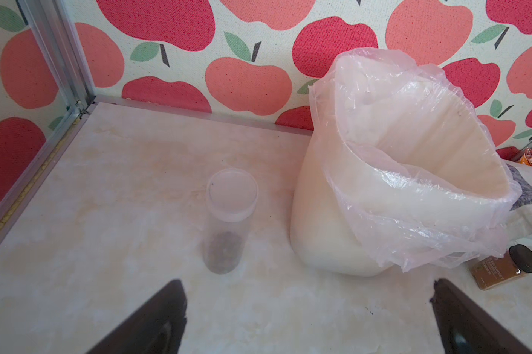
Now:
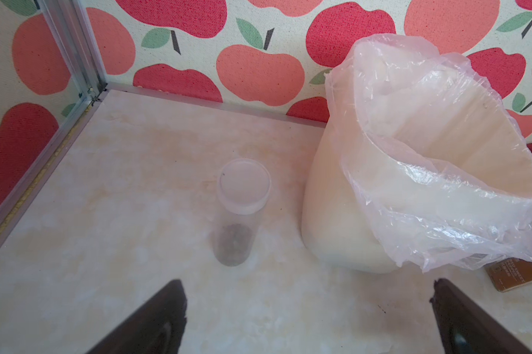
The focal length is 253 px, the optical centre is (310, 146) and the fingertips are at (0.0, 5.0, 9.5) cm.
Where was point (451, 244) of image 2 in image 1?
[426, 244]
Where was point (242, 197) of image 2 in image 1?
[231, 205]
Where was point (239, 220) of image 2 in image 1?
[229, 228]
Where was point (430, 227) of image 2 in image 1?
[406, 228]
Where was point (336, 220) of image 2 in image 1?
[322, 225]
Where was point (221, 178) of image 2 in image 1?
[210, 188]
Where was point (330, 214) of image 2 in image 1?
[316, 219]
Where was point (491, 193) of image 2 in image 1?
[461, 195]
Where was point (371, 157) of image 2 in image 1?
[350, 165]
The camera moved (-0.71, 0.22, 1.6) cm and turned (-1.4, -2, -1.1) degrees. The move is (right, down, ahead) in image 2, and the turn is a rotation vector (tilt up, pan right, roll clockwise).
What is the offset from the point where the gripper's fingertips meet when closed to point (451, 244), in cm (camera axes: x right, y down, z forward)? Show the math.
Match in image 1: (426, 244)
Lens distortion: small
Corrected for the turn = (426, 244) rotated by (1.4, 2, 1.1) degrees = (434, 241)
Parallax in x = 434 - 451 = -17 px
Pixels from centre = 434 - 310 = 124 px
Depth = (focal length · move right - pixels from centre · move ahead) / parallax = (253 · (-0.71) - 124 · 1.6) / (-17) = (-179.63 - 198.4) / (-17) = -378.03 / (-17) = 22.2 cm
Right of the camera ≈ 12.4 cm
Down from the camera ≈ 8.1 cm
Offset = (right, down, depth) - fingertips = (12.4, 8.1, 22.2) - (0.0, 5.0, 9.5) = (12.4, 3.1, 12.7) cm
Between the fingers? no
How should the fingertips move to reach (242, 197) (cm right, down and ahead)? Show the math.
Match in image 1: (231, 205)
Lens distortion: small
Corrected for the turn = (231, 205) rotated by (1.4, 2, 1.1) degrees = (240, 197)
Parallax in x = 240 - 242 = -2 px, too small to triangulate
Depth ≈ 24.7 cm
Right of the camera ≈ -6.6 cm
Down from the camera ≈ 4.7 cm
Offset = (right, down, depth) - fingertips = (-6.6, 4.7, 24.7) - (0.0, 5.0, 9.5) = (-6.6, -0.3, 15.2) cm
Between the fingers? no
